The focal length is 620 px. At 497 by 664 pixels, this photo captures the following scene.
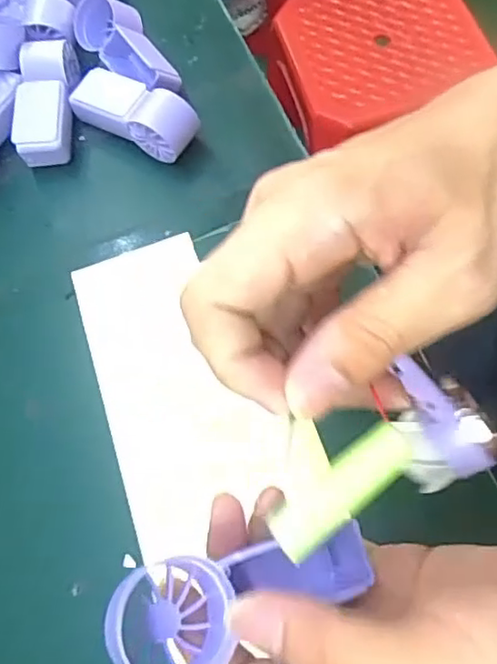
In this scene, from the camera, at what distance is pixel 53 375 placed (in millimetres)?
374

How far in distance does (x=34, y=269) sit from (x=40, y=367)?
0.071 m

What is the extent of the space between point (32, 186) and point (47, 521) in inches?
8.77

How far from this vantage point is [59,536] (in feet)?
1.133

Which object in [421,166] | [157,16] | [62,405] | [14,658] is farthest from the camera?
[157,16]

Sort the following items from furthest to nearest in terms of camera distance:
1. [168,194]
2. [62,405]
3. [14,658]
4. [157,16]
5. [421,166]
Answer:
[157,16], [168,194], [62,405], [14,658], [421,166]

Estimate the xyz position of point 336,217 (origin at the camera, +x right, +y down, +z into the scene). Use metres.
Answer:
(0.024, -0.031, 0.166)

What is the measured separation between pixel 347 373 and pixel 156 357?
20.3 centimetres

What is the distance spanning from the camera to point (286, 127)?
1.405 feet

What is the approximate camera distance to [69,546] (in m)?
0.343

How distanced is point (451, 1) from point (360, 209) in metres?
0.881

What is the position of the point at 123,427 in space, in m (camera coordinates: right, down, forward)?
(-0.070, 0.052, 0.356)

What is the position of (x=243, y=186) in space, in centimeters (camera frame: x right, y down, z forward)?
(-0.3, -9.9, 41.9)

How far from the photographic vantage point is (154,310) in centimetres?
38.1

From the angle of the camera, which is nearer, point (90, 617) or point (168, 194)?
point (90, 617)

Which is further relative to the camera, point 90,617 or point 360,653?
point 90,617

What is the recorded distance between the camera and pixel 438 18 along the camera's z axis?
86.6 centimetres

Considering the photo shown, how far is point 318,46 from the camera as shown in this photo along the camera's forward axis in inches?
34.12

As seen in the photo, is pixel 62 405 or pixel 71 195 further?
pixel 71 195

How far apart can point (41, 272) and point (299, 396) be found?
0.276 metres

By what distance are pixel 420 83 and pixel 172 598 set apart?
2.457ft

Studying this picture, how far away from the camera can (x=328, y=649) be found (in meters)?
0.188

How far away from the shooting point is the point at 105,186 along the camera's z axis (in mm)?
427
